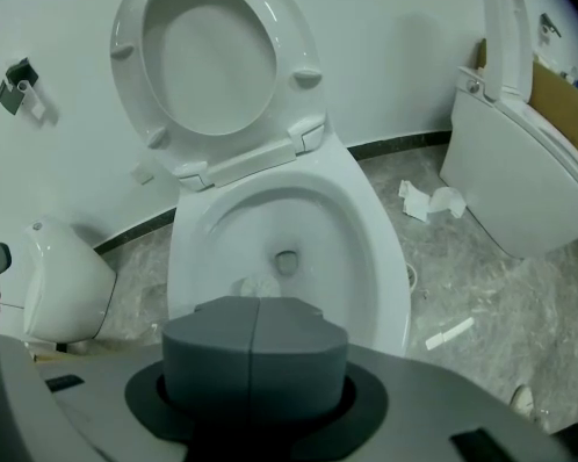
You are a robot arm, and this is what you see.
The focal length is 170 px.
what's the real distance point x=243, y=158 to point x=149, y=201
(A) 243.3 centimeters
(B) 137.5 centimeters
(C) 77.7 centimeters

(C) 77.7 centimeters

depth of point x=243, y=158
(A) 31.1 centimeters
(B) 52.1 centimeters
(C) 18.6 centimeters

(A) 31.1 centimeters

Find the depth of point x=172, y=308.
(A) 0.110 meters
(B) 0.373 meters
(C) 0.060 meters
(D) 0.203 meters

(D) 0.203 meters

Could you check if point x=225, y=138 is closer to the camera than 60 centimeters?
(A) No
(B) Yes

(B) Yes

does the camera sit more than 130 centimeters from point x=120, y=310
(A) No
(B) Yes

(A) No

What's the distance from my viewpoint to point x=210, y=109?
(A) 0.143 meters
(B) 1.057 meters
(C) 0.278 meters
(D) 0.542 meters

(C) 0.278 meters

